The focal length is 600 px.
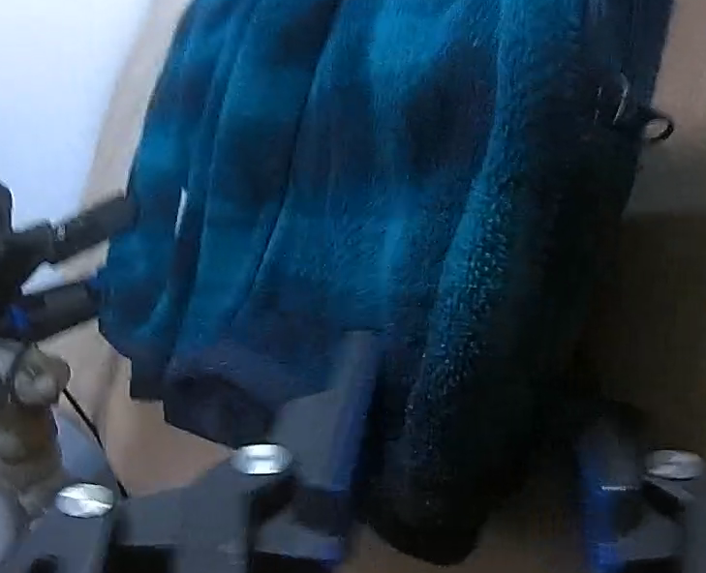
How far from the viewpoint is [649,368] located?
10.2 cm

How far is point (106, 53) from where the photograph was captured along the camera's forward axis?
0.552 meters

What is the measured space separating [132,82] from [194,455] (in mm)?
374

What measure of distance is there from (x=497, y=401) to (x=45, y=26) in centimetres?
60.3

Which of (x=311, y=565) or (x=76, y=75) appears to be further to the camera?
(x=76, y=75)

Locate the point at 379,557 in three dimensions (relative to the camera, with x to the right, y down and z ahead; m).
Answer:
(0.004, 0.072, 0.148)

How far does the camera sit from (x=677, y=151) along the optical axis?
104 millimetres

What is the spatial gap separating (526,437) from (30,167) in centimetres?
58.2

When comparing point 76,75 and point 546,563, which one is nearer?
point 546,563

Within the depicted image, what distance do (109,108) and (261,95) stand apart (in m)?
0.451

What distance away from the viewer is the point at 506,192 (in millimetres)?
88

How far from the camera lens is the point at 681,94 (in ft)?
0.340

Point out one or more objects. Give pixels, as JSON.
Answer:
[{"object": "jacket", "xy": [410, 25]}]

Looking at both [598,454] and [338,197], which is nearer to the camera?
[598,454]

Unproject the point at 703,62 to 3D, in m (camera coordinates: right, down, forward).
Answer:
(0.071, -0.044, 0.100)

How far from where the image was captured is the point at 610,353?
109 millimetres

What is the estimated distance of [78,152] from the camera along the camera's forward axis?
563 mm

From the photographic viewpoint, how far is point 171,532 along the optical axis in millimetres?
75
